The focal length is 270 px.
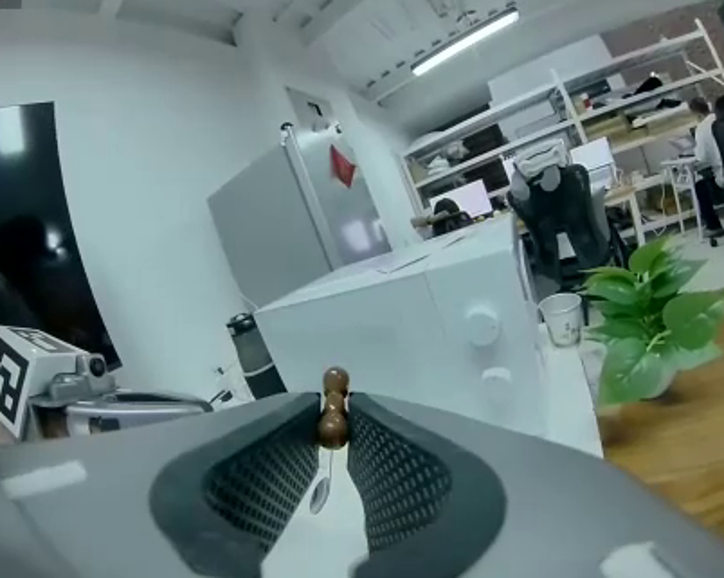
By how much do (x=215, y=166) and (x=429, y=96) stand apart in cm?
328.8

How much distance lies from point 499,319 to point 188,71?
1.830m

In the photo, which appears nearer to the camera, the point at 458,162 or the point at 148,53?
the point at 148,53

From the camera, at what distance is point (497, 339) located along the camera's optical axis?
0.284m

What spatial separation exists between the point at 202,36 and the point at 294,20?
0.825 meters

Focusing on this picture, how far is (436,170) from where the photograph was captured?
116.37 inches

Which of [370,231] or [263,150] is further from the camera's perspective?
[263,150]

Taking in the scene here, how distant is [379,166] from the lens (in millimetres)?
2709

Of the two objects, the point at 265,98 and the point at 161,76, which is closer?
the point at 161,76

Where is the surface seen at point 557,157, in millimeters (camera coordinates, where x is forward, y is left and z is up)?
(1206, -1060, 677)

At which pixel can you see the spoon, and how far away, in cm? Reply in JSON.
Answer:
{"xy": [334, 411], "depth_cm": 10.5}

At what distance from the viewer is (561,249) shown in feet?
4.858

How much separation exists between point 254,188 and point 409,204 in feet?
8.052

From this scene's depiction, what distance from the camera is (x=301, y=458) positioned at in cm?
9.1

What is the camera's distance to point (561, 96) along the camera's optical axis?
2136 mm

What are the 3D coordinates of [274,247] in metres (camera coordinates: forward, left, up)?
(0.978, 0.327, 0.154)

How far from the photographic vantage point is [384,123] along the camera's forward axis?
10.414ft

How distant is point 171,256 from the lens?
947mm
